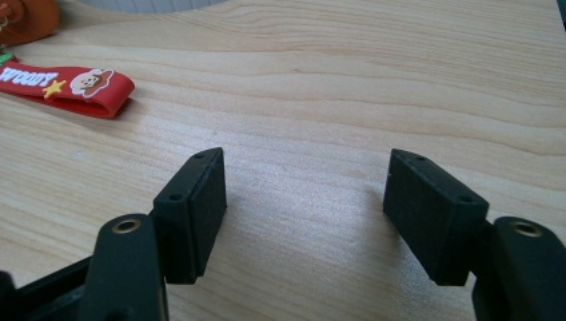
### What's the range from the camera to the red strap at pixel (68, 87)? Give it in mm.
118 millimetres.

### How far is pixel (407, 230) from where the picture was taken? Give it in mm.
81 millimetres.

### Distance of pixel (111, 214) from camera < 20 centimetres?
Yes.

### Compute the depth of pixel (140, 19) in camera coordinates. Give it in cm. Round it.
16 centimetres.

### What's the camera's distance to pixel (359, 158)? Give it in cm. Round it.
12 centimetres.

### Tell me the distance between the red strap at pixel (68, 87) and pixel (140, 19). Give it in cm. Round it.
6 centimetres.

